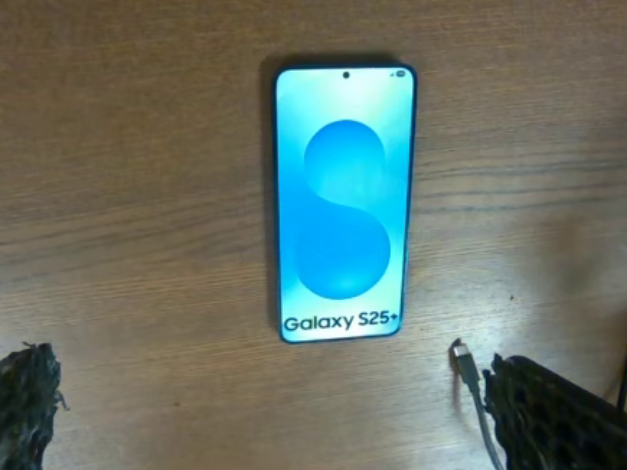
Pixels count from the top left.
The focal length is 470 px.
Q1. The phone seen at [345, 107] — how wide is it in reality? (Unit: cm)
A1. 7.3 centimeters

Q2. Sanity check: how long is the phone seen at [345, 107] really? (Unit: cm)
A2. 15.5 centimeters

